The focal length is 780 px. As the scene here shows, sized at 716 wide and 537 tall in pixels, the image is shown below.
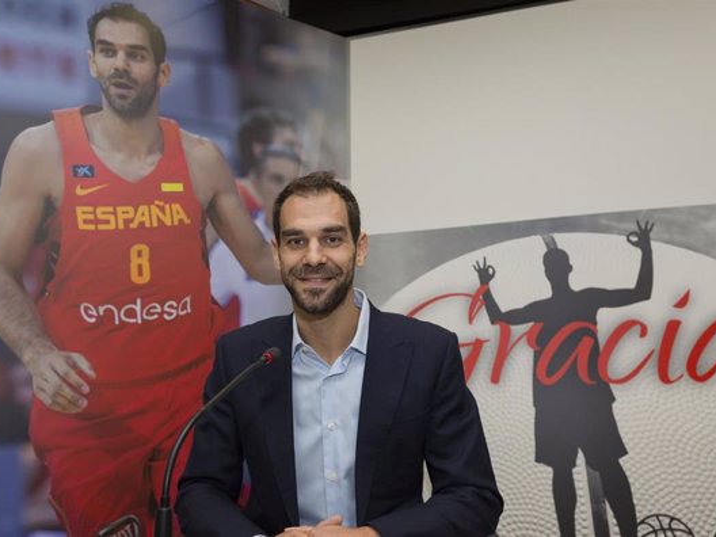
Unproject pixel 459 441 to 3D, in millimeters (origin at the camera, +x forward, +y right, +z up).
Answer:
(1847, 241, -412)

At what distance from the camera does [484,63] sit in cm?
315

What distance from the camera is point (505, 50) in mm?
3124

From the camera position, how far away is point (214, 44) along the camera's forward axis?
286cm

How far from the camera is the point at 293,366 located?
200 cm

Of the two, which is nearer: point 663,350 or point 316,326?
point 316,326

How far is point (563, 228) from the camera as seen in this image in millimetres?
2883

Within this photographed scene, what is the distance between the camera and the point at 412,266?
309cm

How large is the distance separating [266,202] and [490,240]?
87 cm

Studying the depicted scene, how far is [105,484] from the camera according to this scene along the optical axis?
231 cm

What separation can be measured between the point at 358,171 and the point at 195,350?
43.3 inches

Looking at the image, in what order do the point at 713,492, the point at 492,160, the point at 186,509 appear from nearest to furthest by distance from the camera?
1. the point at 186,509
2. the point at 713,492
3. the point at 492,160

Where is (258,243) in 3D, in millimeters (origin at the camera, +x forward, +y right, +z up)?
(2893, -370, 93)

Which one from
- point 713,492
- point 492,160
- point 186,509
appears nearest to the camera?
point 186,509

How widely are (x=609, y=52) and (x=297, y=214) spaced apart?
162 centimetres

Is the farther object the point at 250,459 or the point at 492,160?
the point at 492,160

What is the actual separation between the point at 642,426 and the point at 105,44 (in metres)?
2.19

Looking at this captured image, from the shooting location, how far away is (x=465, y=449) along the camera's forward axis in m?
1.82

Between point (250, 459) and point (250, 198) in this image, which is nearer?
point (250, 459)

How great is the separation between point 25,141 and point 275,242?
85 cm

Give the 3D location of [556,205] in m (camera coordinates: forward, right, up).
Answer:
(2.91, 0.75, 0.24)

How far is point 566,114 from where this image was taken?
117 inches

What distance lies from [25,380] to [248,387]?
2.35 feet
